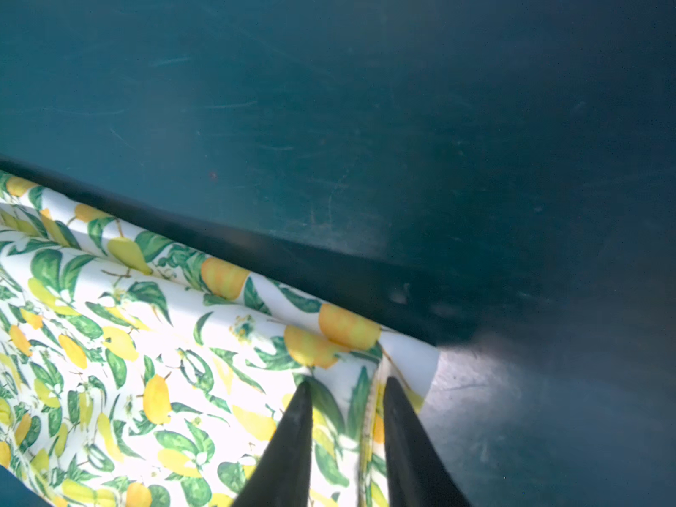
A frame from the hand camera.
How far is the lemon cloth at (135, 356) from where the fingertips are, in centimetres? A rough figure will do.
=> The separation between the fingertips and the lemon cloth at (135, 356) measures 10 centimetres.
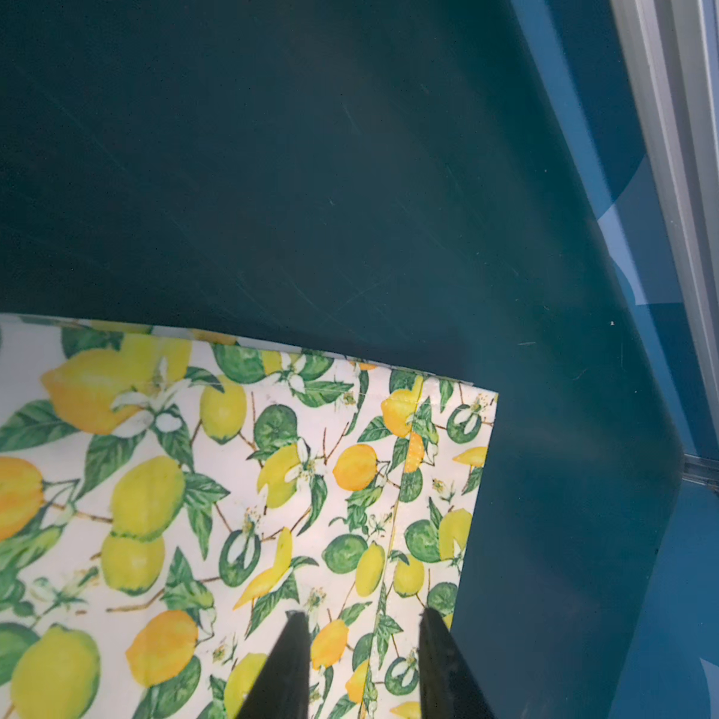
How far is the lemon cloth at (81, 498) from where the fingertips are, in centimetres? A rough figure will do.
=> The separation between the fingertips and the lemon cloth at (81, 498) measures 8 centimetres.
